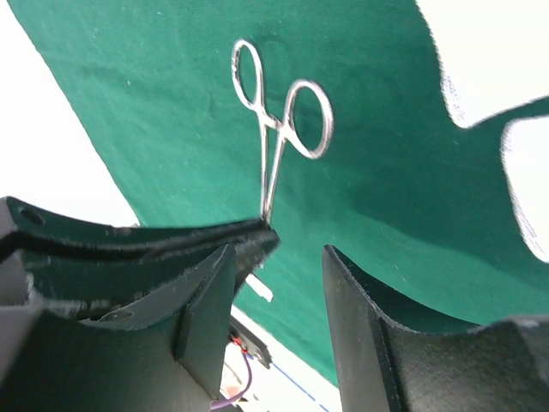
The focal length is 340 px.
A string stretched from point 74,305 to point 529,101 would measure 13.7 cm.
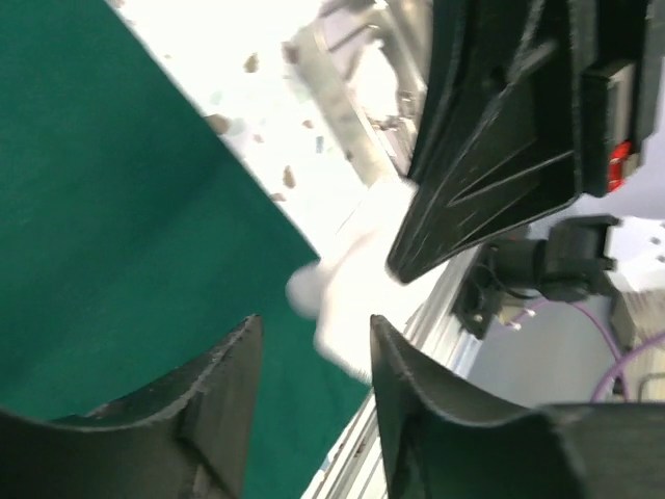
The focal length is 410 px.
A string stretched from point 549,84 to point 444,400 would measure 11.6 cm.
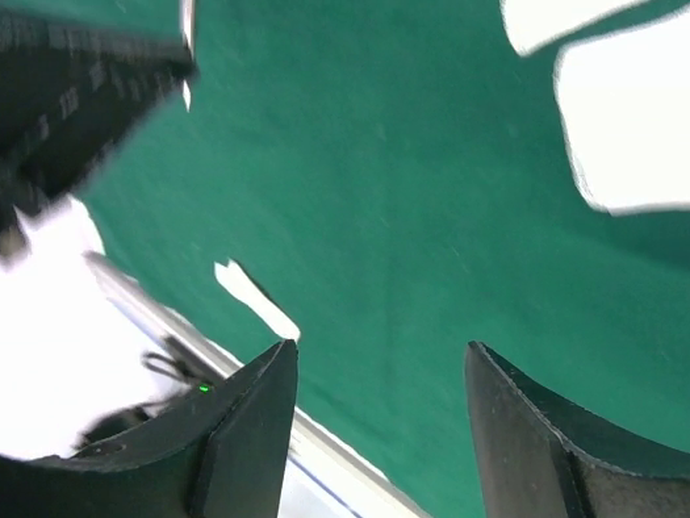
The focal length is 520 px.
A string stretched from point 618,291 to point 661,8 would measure 8.5 cm.
